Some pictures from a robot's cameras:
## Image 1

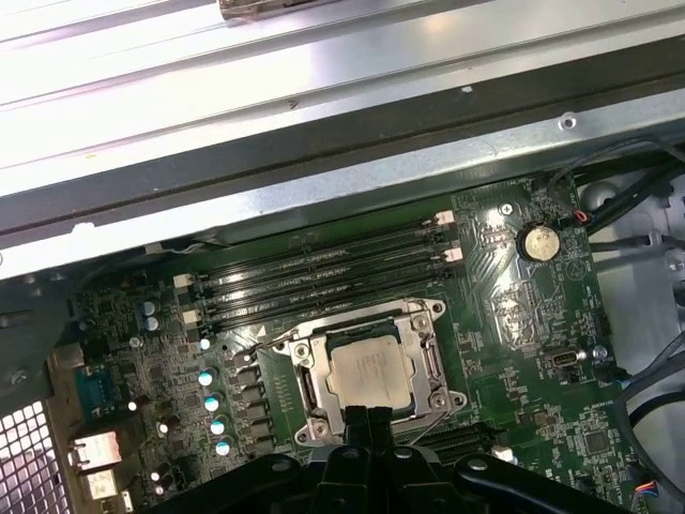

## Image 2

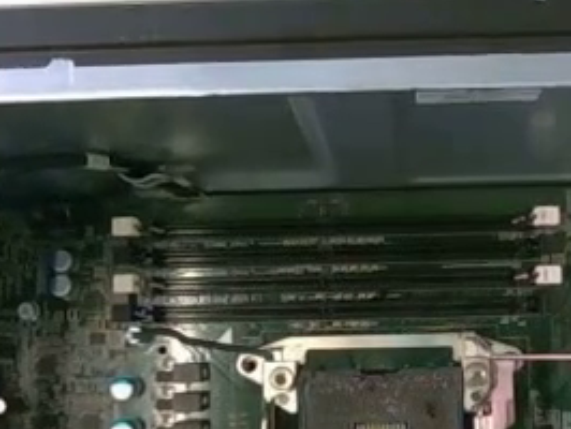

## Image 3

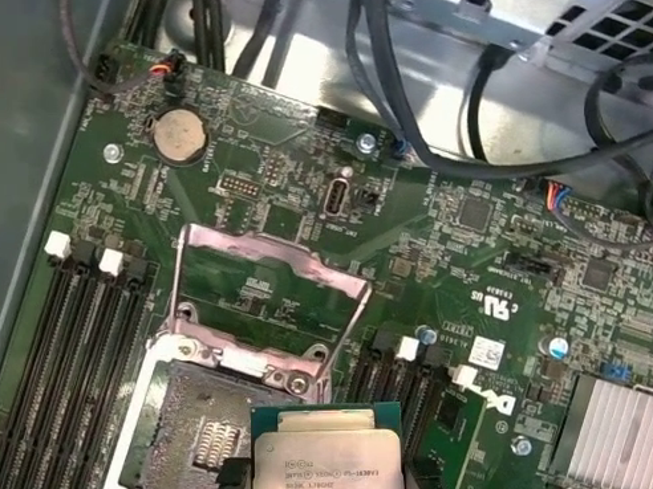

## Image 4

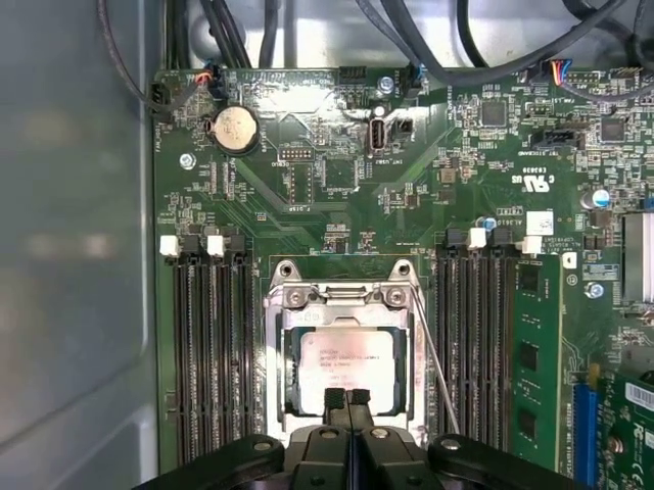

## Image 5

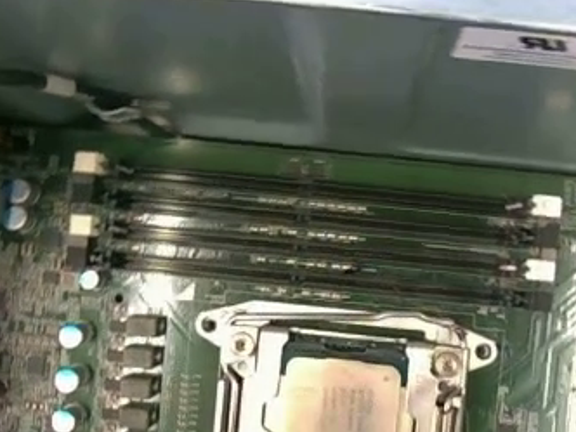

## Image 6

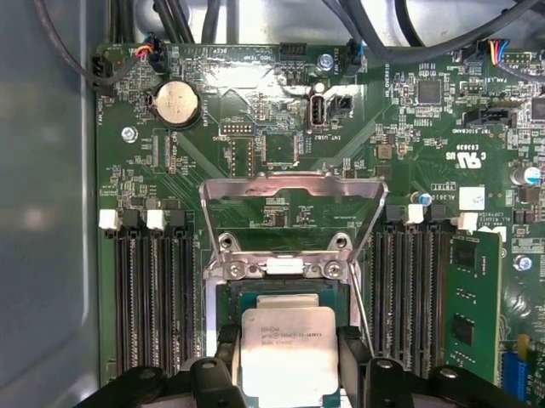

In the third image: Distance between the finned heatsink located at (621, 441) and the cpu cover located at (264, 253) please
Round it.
16 centimetres
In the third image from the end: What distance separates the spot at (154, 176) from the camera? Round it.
19 centimetres
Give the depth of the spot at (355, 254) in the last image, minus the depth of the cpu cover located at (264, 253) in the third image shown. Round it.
-4 centimetres
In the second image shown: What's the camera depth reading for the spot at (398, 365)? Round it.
30 centimetres
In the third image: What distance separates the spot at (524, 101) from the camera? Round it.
24 centimetres
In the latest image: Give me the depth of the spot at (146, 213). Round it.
16 centimetres
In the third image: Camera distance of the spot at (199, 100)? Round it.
21 centimetres
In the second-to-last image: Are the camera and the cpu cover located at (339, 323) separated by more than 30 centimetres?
no
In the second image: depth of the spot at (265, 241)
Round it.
31 centimetres
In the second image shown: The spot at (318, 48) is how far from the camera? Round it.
17 centimetres
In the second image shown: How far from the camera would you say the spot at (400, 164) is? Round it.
28 centimetres
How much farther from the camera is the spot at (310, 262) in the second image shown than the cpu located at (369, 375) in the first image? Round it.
7 centimetres
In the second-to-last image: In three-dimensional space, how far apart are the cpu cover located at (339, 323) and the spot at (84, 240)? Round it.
9 centimetres
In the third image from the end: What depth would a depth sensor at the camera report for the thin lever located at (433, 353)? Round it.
19 centimetres
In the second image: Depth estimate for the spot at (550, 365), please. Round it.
30 centimetres
